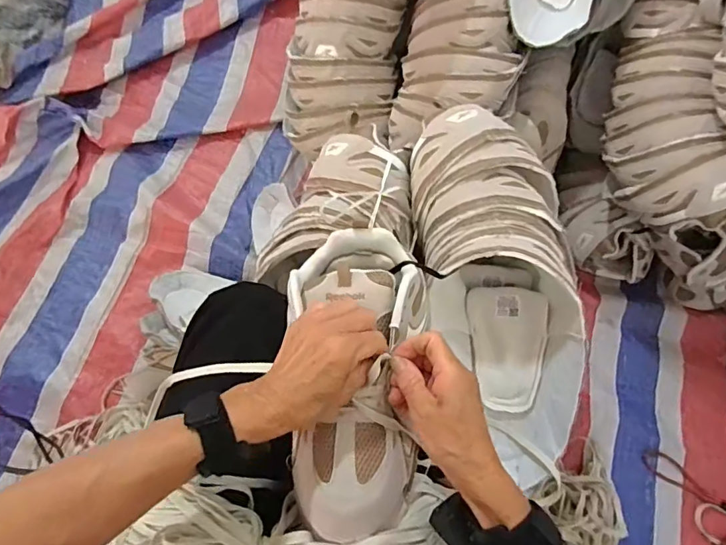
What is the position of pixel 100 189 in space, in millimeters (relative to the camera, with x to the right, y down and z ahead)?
(-466, -147, 868)

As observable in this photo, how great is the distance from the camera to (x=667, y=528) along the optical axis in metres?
0.709

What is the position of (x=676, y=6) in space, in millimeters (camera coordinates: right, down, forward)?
(430, -364, 676)

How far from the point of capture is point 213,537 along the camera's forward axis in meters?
0.375

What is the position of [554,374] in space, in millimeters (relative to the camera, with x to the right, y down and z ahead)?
(196, 105, 505)

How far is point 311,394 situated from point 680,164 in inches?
21.66

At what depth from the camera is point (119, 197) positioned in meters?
0.865

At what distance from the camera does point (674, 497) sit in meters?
0.722

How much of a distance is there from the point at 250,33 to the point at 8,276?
651 mm

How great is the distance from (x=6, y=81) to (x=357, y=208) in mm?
774

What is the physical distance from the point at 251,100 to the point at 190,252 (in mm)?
348

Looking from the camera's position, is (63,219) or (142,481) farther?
(63,219)

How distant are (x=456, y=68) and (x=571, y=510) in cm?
62.4

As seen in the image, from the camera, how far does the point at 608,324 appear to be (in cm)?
81.2

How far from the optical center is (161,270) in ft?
2.727

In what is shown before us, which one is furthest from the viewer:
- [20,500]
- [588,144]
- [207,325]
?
[588,144]

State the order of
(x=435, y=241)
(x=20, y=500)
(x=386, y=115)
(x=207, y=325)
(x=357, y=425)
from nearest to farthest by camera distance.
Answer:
(x=20, y=500) → (x=357, y=425) → (x=207, y=325) → (x=435, y=241) → (x=386, y=115)

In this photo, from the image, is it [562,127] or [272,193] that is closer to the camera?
[562,127]

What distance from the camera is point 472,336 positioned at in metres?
0.543

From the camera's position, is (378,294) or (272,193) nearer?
(378,294)

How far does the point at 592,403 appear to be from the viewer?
2.509 ft

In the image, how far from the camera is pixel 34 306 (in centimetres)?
79.9

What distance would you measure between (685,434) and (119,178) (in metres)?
1.028
